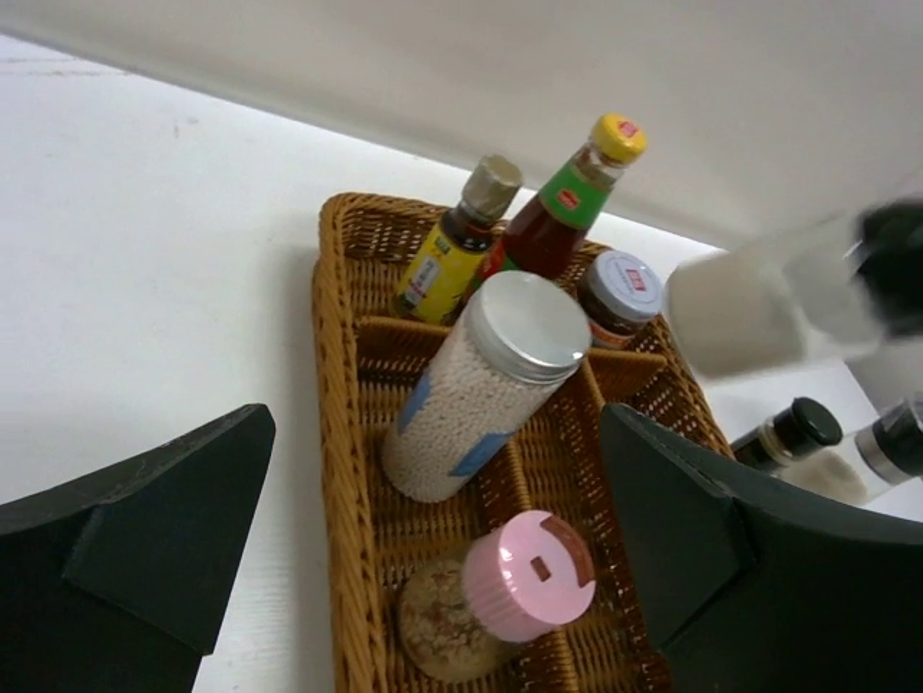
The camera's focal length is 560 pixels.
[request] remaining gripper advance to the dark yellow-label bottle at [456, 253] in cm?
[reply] 18.9 centimeters
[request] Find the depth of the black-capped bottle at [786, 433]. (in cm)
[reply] 41.4 centimeters
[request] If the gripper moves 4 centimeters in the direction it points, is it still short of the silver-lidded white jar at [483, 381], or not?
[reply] yep
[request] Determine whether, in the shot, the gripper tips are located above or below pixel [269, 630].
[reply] above
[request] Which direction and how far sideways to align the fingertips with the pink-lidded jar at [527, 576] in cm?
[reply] right by 3.6 centimeters
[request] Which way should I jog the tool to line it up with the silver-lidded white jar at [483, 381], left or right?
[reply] right
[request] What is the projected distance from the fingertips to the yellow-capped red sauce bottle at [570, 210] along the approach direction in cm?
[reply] 21.6 centimeters
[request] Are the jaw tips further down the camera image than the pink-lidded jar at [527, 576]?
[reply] nope
